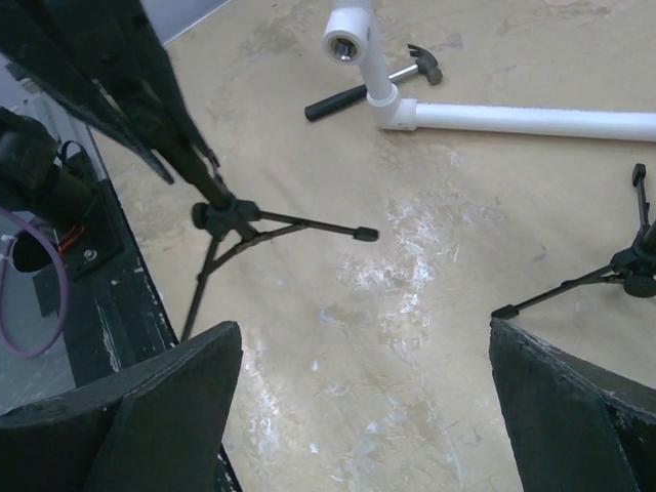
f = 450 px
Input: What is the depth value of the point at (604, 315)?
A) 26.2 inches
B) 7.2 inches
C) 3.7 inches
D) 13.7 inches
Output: D
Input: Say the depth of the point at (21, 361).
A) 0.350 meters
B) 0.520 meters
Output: B
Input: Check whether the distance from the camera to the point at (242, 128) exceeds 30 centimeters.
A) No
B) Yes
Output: B
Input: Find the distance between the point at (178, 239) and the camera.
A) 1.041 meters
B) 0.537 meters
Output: B
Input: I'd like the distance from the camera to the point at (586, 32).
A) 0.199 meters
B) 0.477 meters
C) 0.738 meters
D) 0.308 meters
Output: B
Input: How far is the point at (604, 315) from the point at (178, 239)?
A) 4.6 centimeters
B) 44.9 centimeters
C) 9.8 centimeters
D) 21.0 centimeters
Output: B
